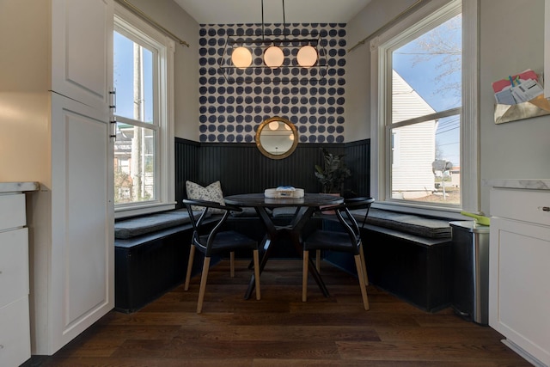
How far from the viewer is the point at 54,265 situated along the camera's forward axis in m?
1.25

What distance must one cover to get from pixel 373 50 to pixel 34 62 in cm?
302

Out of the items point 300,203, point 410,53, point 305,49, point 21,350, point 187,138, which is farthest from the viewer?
point 187,138

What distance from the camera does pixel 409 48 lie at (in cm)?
269

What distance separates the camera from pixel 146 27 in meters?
2.57

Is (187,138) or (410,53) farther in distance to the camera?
(187,138)

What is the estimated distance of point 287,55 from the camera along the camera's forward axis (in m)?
3.49

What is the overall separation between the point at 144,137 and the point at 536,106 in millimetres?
3195

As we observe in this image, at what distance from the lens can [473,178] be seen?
2.02 m

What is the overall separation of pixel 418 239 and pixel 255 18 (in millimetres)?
3192

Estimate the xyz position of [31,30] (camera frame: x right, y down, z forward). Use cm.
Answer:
(-116, -73, 123)

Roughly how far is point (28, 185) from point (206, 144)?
2400 mm

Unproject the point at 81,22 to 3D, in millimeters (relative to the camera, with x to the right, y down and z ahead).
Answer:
(-1053, -873, 1401)

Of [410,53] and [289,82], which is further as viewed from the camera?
[289,82]

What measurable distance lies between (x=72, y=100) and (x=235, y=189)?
2.31 meters

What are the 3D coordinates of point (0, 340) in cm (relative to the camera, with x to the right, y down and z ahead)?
(-114, 65, 107)

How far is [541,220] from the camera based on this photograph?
1134 mm

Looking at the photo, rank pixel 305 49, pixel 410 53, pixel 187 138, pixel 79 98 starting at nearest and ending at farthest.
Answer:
pixel 79 98, pixel 305 49, pixel 410 53, pixel 187 138

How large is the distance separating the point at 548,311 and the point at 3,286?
2.31 m

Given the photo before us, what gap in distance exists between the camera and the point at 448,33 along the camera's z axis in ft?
7.48

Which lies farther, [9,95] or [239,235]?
[239,235]

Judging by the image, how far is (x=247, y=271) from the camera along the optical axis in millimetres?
2633

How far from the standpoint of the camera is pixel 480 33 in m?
1.94
